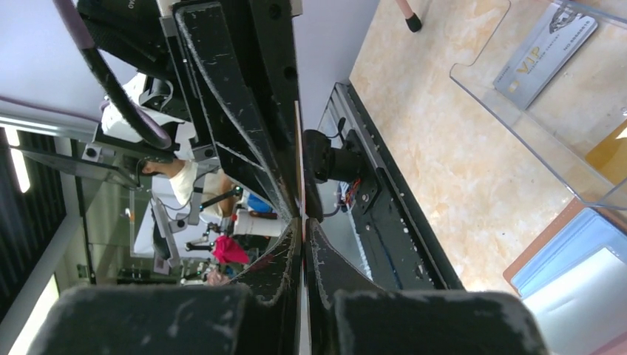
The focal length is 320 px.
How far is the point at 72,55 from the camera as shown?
70.1cm

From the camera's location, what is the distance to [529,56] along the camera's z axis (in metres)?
0.319

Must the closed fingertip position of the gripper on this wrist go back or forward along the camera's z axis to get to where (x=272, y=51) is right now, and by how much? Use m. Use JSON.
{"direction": "forward", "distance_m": 0.022}

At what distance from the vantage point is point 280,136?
0.167 meters

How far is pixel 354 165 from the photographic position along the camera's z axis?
61.3cm

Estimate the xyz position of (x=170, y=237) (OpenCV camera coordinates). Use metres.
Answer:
(-0.362, 0.146, 0.804)

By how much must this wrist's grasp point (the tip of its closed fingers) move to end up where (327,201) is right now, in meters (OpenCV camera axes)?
(0.036, 0.032, 0.625)

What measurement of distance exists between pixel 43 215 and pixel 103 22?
4.492 m

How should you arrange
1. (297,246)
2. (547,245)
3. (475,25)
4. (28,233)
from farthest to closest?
(28,233)
(475,25)
(547,245)
(297,246)

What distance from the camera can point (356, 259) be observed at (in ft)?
1.932

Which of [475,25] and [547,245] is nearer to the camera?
[547,245]

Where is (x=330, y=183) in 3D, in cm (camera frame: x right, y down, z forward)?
(3.9, 1.0, 77.3)

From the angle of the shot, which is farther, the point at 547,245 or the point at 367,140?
the point at 367,140

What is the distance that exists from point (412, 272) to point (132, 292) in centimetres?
44.9

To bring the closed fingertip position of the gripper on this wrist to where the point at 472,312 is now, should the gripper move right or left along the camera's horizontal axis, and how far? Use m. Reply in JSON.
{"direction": "right", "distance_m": 0.020}

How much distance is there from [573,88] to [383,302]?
1.109ft

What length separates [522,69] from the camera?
0.324 meters

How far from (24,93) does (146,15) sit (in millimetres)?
781

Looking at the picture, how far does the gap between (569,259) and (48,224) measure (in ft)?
15.692

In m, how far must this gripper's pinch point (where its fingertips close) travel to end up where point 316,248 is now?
0.046

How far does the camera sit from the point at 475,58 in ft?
1.279

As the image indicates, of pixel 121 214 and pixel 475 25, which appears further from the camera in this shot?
pixel 121 214

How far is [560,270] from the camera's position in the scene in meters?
0.251

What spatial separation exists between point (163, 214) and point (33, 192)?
359.8cm

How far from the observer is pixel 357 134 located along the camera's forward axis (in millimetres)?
666

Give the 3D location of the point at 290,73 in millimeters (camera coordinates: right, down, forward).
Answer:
(-13, -59, 176)

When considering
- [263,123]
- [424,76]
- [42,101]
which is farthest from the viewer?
[42,101]
